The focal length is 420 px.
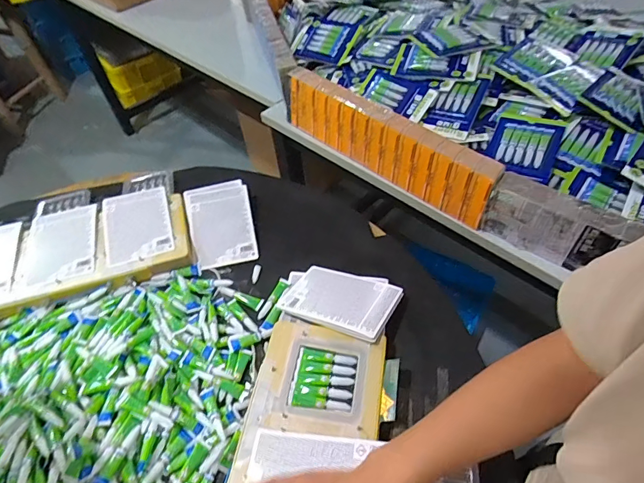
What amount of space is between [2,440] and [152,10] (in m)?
1.34

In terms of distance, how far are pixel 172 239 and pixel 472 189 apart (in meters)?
0.53

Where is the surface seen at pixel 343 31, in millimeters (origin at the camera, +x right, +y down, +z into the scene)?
(52, -495, 999)

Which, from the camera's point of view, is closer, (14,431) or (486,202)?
(14,431)

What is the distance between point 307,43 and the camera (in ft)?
3.46

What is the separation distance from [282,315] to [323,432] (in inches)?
7.76

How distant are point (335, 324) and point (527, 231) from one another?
1.170 ft

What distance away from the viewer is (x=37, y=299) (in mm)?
689

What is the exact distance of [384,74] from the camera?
90.0 centimetres

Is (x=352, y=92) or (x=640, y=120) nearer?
(x=640, y=120)

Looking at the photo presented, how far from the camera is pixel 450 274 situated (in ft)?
5.01

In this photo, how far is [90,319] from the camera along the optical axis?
0.68 meters

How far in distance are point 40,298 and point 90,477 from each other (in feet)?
1.06

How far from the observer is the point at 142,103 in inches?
88.38

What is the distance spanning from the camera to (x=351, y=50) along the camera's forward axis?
3.290 feet

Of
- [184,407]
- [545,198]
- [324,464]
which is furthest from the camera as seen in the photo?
[545,198]

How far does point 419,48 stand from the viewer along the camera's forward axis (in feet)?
2.90

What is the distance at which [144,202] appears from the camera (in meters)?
0.80

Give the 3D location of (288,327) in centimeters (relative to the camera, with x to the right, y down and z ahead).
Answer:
(-5.0, 12.8, 62.7)

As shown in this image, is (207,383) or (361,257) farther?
(361,257)

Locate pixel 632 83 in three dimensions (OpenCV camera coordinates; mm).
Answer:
(584, -296, 788)

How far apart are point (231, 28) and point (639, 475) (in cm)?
152.7

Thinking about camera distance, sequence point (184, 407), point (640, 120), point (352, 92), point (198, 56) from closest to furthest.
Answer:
point (184, 407) → point (640, 120) → point (352, 92) → point (198, 56)
